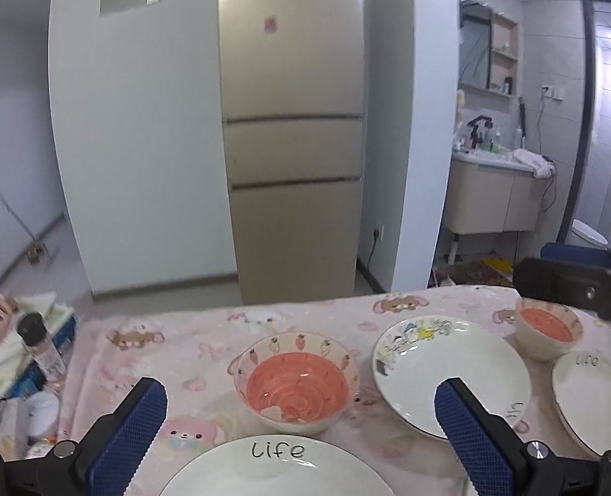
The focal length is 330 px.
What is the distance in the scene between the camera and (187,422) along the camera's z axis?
294 mm

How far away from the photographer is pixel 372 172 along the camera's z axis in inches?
68.48

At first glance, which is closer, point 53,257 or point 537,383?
point 537,383

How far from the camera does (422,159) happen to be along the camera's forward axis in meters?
1.372

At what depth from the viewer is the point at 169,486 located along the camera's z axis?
0.198 m

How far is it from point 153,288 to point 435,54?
6.470ft

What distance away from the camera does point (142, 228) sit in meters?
1.652

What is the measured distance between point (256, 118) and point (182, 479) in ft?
3.567

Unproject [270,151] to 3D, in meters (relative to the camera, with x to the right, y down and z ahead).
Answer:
(-0.125, -0.353, 1.139)

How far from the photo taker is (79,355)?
0.344 m

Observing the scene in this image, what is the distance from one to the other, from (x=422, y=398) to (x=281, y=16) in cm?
117.6

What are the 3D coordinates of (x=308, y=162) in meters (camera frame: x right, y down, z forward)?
(0.013, -0.321, 1.190)

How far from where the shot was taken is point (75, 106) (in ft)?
4.087

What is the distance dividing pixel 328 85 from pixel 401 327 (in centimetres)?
97.2

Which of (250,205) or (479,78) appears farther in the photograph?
(479,78)

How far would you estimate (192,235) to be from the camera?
175.5cm

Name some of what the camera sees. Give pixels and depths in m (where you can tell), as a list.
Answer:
- smaller pink bowl [547, 332]
- pink cartoon-print cloth [196, 347]: 0.404 m
- beige refrigerator [294, 115]: 1.101 m
- clear bottle [40, 347]
